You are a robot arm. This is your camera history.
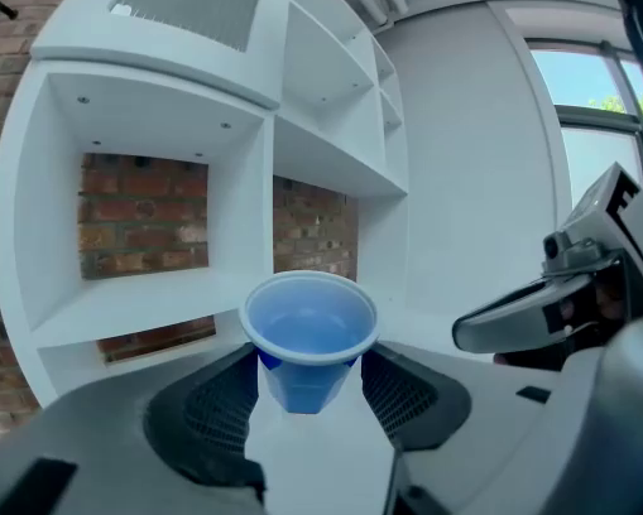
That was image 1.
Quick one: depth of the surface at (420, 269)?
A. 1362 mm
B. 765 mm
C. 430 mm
B.

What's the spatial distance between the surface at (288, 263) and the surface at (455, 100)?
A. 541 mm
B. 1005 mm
B.

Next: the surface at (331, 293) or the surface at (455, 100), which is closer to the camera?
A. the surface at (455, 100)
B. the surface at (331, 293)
B.

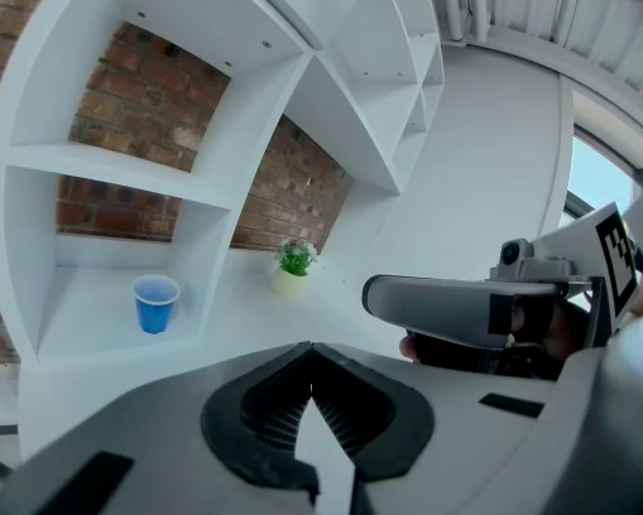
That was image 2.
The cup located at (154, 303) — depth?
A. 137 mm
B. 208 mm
B.

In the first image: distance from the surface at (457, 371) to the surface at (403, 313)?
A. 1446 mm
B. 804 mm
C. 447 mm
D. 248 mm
B.

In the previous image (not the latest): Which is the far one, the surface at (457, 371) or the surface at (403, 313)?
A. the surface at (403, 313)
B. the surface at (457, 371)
A.

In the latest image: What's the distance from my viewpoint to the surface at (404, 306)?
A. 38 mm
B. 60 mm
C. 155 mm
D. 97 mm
D.

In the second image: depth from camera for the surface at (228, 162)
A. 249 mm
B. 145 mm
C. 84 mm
A.

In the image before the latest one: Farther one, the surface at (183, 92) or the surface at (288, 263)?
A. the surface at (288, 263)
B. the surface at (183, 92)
A.

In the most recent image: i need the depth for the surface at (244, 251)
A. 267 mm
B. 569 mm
B.

